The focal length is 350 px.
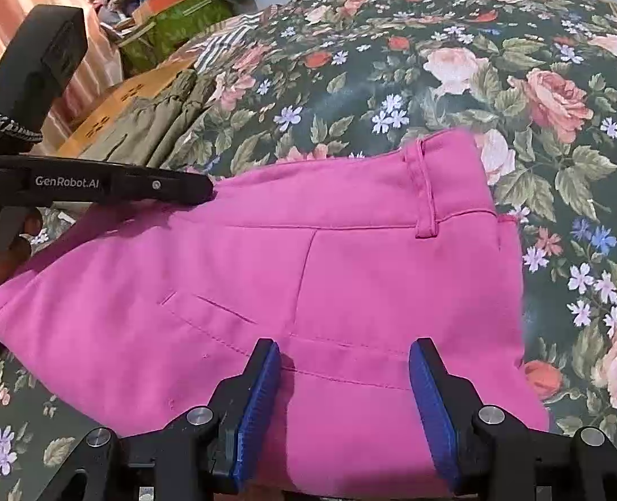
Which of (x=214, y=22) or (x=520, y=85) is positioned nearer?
(x=520, y=85)

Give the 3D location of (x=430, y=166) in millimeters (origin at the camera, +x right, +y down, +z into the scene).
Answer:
(57, -40, 155)

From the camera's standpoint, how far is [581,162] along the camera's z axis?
5.85 inches

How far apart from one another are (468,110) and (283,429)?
192 mm

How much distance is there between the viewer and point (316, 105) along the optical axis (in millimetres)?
221

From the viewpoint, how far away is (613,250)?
0.124 m

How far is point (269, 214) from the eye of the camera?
178mm

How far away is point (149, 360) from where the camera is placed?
0.444 feet

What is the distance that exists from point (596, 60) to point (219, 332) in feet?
0.982

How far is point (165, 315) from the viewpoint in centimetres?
15.1

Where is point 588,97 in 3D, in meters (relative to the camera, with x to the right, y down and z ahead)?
(0.176, -0.103, 0.155)

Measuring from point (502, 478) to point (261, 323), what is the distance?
0.353 feet

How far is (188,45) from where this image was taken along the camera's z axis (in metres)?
0.943

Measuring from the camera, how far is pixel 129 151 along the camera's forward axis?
316 millimetres

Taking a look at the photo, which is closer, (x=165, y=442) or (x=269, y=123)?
(x=165, y=442)

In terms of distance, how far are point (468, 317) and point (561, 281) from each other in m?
0.057

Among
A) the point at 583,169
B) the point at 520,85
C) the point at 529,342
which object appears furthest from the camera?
the point at 520,85

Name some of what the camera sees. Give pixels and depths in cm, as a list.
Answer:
- floral tablecloth [608, 128]: 14.5 cm
- pink pants [353, 275]: 14.1 cm
